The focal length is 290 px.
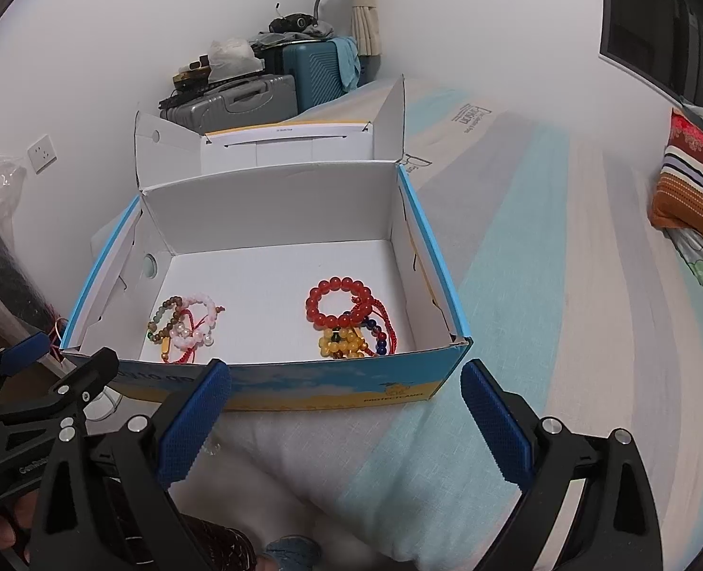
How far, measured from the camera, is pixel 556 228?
0.449 meters

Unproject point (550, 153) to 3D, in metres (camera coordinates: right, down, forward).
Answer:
(0.629, -0.415, 0.698)

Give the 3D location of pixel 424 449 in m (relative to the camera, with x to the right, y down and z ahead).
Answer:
(0.066, 0.147, 0.226)

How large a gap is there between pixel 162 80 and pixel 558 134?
1.444 meters

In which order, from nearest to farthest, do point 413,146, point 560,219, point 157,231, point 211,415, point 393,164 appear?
point 211,415 < point 393,164 < point 157,231 < point 560,219 < point 413,146

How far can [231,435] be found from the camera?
25.6 centimetres

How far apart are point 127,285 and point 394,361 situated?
30.7 centimetres

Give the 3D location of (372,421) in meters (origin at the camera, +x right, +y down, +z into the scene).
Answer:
(0.019, 0.124, 0.246)

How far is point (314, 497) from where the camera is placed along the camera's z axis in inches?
8.50

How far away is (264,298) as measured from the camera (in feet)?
1.092

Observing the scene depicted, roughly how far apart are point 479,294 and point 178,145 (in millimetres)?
514

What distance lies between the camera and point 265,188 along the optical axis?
12.67 inches

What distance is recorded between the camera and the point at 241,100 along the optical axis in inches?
28.61

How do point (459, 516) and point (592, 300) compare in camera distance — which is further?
point (592, 300)

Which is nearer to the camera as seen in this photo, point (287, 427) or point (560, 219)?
point (287, 427)

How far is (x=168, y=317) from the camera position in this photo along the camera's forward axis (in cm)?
31.1

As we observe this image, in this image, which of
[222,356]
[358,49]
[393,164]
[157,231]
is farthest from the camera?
[358,49]

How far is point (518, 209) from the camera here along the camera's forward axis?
482 mm

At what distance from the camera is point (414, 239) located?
0.878 ft

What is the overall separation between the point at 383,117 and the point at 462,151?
0.355 metres

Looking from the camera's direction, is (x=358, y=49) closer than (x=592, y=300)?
No

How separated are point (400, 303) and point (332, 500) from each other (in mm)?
221

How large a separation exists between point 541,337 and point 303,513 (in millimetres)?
325
